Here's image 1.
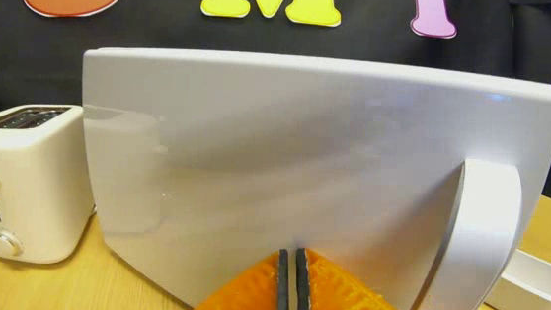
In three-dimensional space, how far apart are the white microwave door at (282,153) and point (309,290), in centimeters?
7.1 cm
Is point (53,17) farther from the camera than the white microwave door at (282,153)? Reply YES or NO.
YES
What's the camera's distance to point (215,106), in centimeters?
15.9 cm
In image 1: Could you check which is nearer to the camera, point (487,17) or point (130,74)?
point (130,74)
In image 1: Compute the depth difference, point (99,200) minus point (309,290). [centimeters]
15.3 cm
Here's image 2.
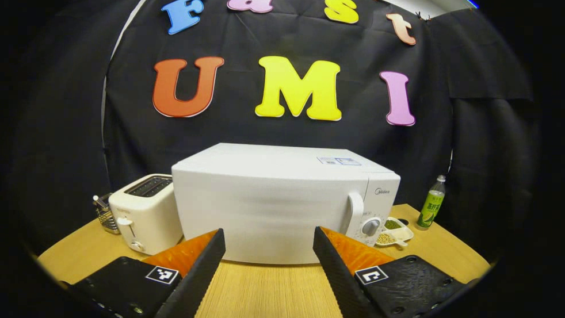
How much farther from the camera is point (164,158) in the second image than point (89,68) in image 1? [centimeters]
40.7 cm
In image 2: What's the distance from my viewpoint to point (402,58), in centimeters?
60.4 cm
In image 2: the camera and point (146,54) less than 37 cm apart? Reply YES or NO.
NO
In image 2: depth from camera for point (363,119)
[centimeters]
65.3 cm
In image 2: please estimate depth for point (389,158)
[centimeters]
68.8 cm
